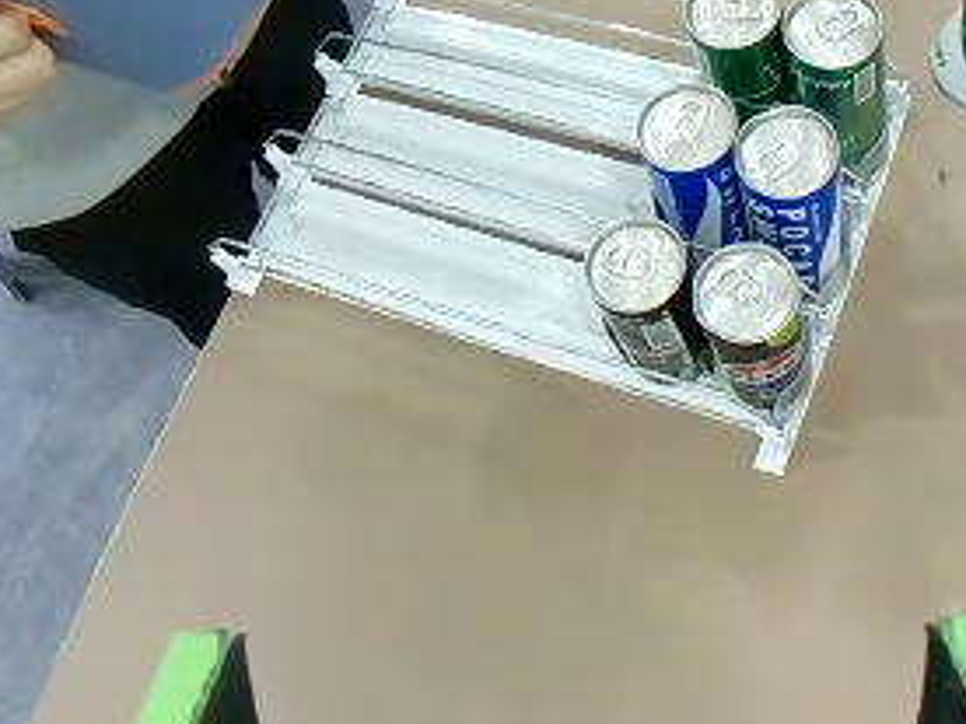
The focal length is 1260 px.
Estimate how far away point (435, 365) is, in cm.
75.3
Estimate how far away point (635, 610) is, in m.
0.668
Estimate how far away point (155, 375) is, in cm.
183.0
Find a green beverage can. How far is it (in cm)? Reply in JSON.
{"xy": [834, 33], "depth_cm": 62.8}
